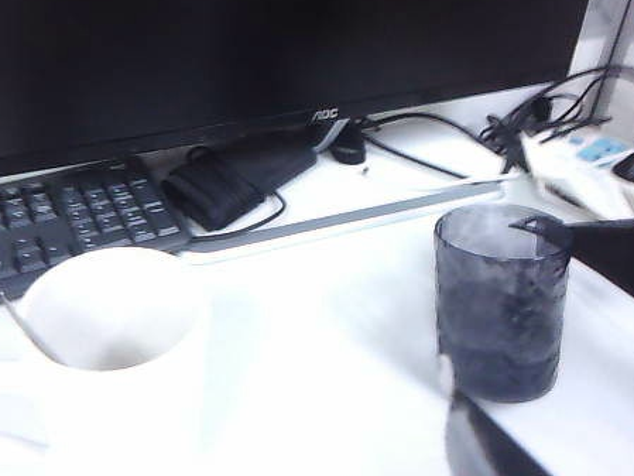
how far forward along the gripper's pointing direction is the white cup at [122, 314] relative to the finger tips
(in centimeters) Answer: ~19.5 centimetres
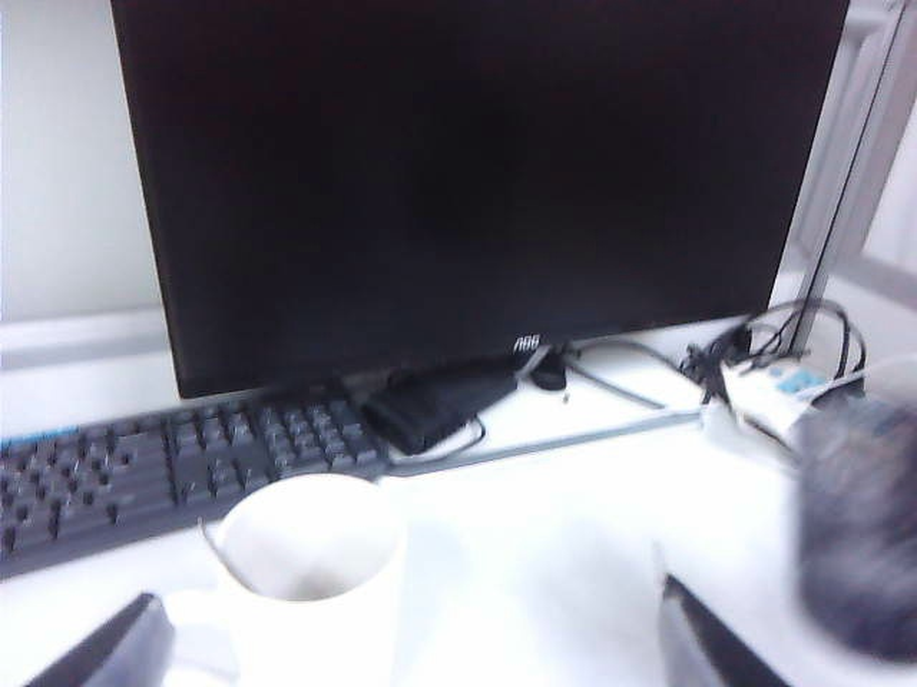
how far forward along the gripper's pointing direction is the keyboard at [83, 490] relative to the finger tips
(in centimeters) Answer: ~27.8 centimetres
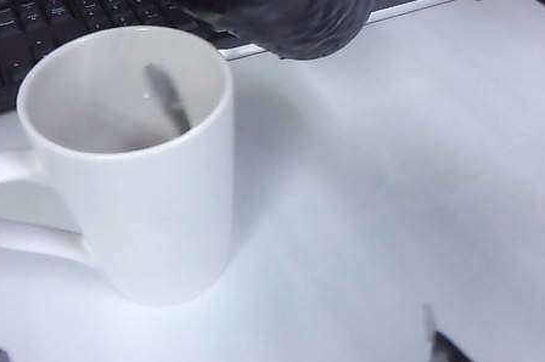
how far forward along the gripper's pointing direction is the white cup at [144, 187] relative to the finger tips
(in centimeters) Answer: ~11.0 centimetres
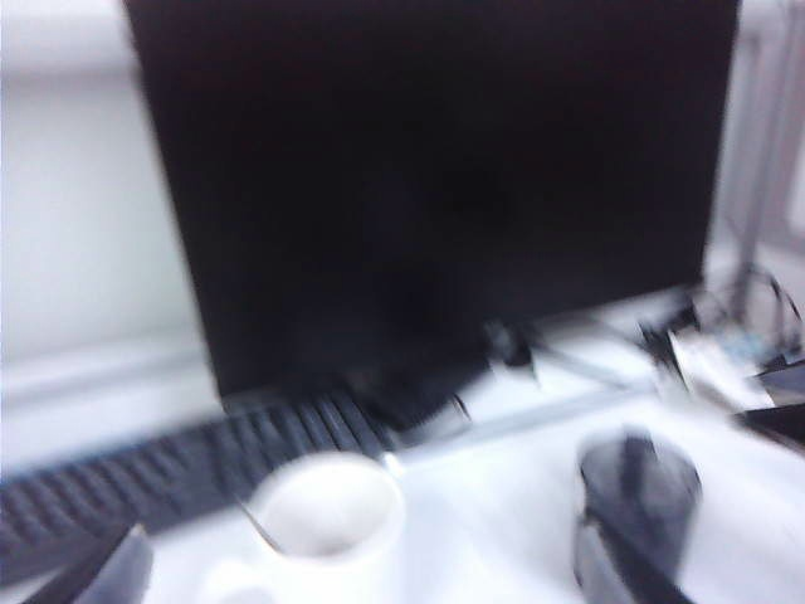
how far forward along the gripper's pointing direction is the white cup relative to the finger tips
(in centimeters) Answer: ~19.7 centimetres
